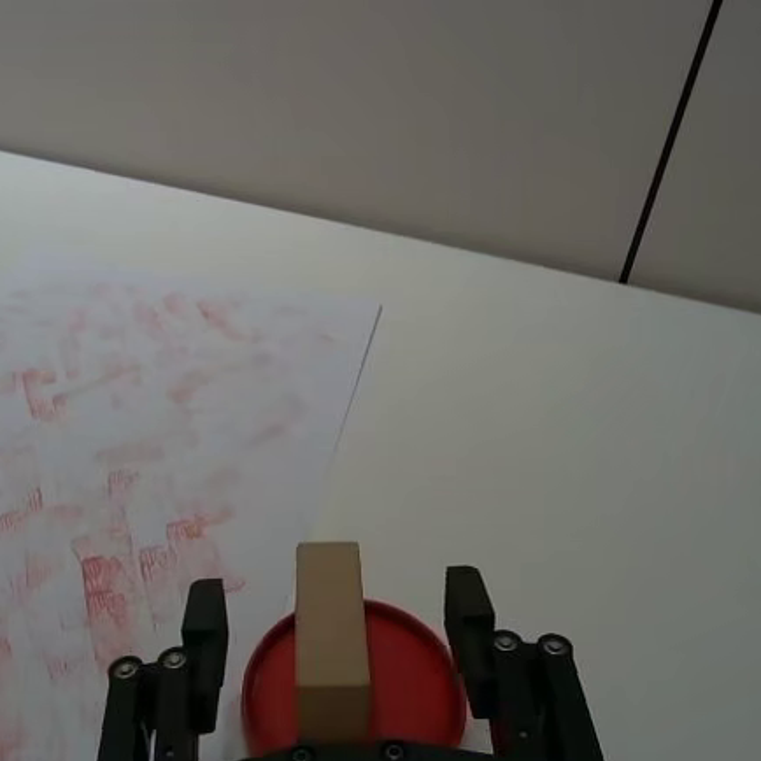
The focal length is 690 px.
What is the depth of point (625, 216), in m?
0.39
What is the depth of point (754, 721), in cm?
20.3
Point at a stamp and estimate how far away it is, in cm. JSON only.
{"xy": [332, 640], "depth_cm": 15.7}
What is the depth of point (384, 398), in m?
0.32
